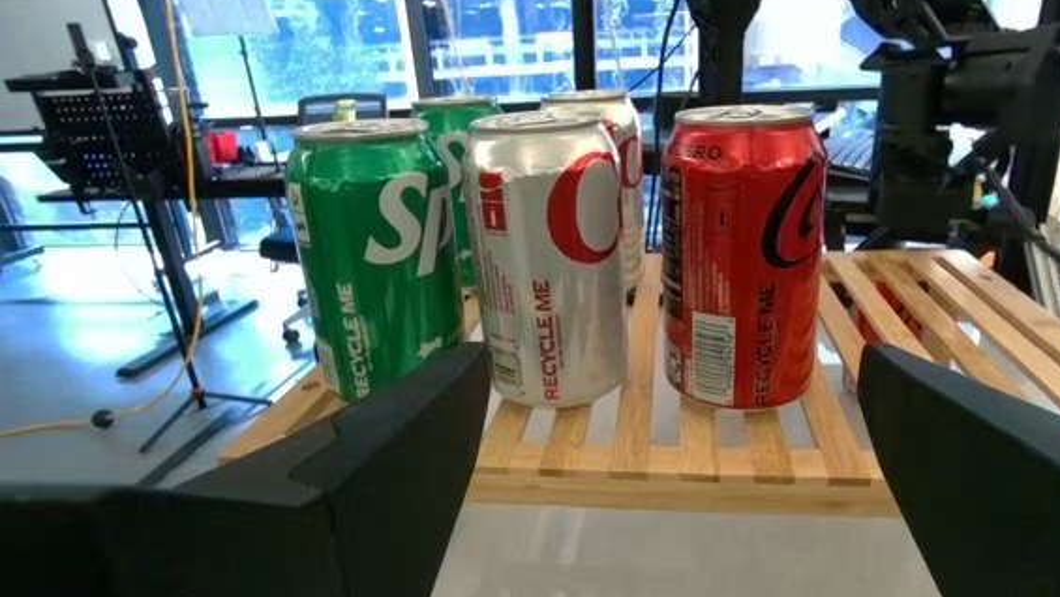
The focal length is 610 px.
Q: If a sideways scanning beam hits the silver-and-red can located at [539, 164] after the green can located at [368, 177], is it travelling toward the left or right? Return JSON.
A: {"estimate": "right"}
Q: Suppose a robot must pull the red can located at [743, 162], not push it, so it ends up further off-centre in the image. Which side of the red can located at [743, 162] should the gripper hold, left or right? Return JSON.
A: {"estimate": "right"}
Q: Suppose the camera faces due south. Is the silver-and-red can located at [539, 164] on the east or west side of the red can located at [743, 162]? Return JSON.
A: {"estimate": "east"}
